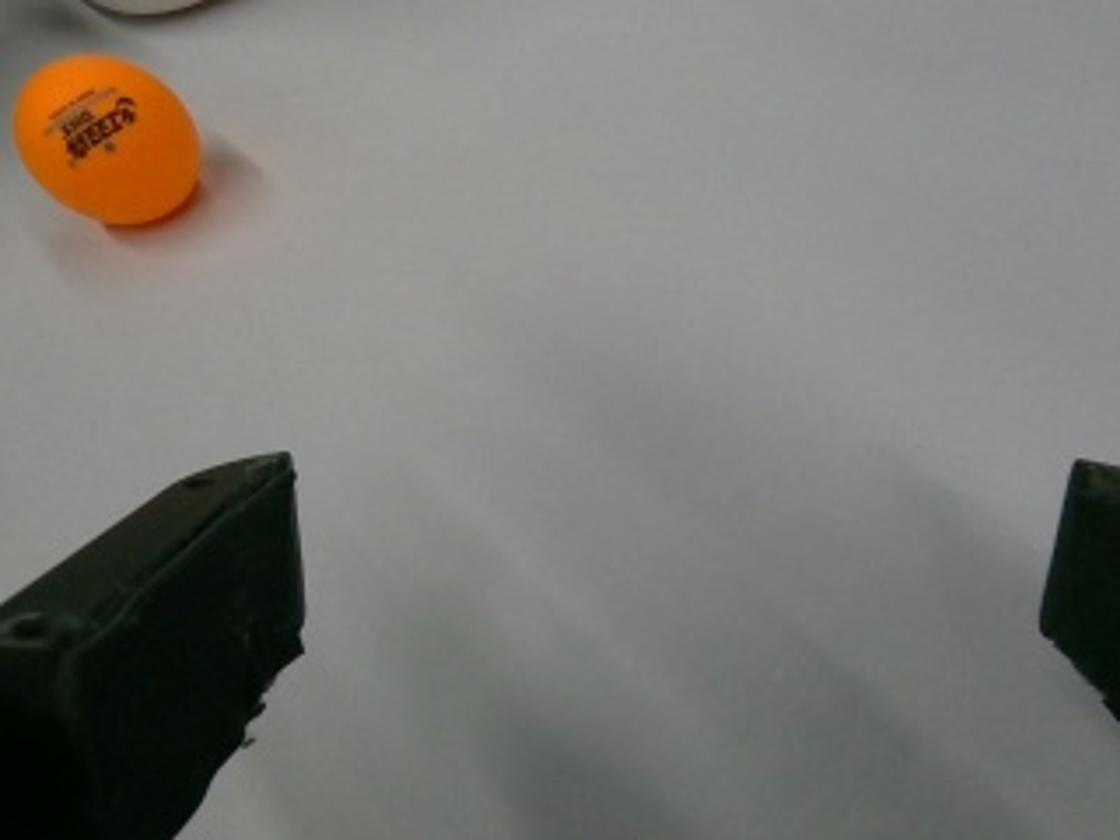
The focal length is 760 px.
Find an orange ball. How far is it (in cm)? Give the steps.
Location: (103, 124)
Edges: (108, 57), (108, 222)
Size in the image = 222 - 57 = 165 px
True size: about 3.9 cm
Distance = focal length * true size / size in the image = 760 * 3.9 / 165 = 18.0 cm
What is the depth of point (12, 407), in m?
0.172
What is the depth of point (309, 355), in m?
0.174
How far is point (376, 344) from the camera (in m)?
0.174
